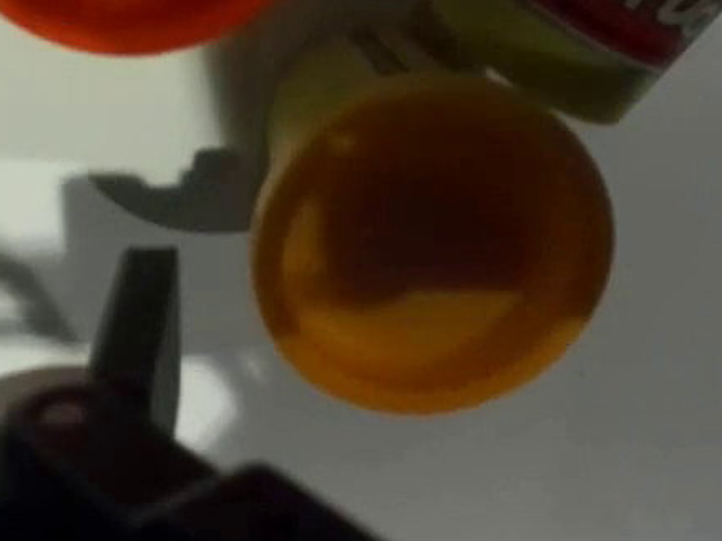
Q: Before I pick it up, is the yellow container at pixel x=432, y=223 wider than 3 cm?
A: Yep.
